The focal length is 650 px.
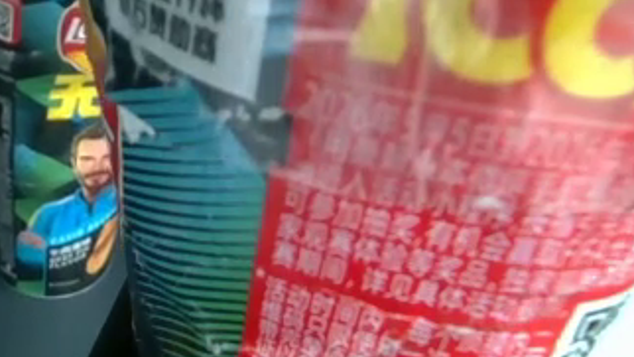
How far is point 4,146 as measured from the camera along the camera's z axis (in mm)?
258

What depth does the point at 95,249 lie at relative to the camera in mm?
314

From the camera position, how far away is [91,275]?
0.326 meters

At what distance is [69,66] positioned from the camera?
23.6 centimetres

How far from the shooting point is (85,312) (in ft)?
1.051

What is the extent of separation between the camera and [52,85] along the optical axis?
23.9cm

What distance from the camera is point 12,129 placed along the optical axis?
251mm

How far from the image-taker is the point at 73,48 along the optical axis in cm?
23.2

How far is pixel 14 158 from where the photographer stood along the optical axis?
0.261 metres
